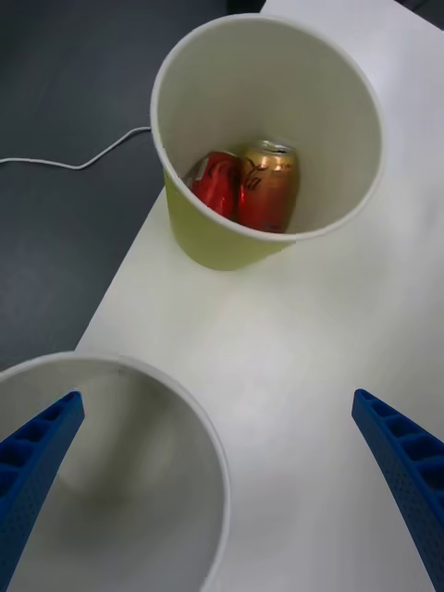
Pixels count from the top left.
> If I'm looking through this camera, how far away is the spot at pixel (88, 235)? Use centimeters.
127.2 centimeters
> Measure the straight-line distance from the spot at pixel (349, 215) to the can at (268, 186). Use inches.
5.6 inches
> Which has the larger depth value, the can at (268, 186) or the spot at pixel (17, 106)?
the spot at pixel (17, 106)
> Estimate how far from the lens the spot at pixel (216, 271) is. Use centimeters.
52.2 centimeters
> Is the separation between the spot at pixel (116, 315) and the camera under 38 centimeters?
no
